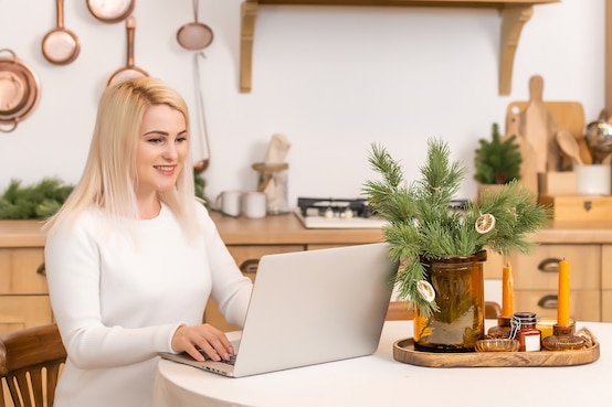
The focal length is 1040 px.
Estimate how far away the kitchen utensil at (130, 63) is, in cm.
363.3
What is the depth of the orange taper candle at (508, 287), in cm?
188.8
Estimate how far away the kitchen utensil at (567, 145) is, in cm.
377.7
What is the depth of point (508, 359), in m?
1.762
